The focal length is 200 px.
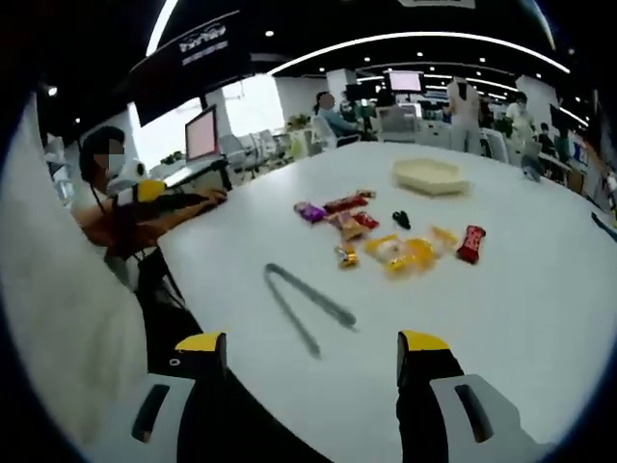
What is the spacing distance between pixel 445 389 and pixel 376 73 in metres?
6.95

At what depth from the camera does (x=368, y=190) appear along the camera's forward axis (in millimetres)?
424

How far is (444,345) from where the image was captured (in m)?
0.07

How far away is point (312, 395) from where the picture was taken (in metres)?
0.13

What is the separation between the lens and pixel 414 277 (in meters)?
0.22

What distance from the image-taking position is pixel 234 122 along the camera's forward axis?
3898mm

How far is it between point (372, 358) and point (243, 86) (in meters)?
5.55

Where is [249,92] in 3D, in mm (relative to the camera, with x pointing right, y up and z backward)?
(-1557, 3637, -3892)

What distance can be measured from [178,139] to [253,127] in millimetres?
1821

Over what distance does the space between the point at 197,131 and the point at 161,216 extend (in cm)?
69.4

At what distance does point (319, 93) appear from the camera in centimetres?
201.6

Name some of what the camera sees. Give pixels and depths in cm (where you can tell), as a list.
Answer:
- pale yellow shallow container [430,176]: 45.7 cm
- white table [540,289]
- white sleeve [58,328]

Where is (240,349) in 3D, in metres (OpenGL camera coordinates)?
(-0.072, -0.109, -0.173)

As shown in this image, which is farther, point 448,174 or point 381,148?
point 381,148

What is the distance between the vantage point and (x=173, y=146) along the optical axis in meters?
2.99

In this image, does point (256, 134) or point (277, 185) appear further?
point (256, 134)

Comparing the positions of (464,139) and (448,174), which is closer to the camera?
(448,174)

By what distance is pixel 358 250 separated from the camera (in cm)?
27.7
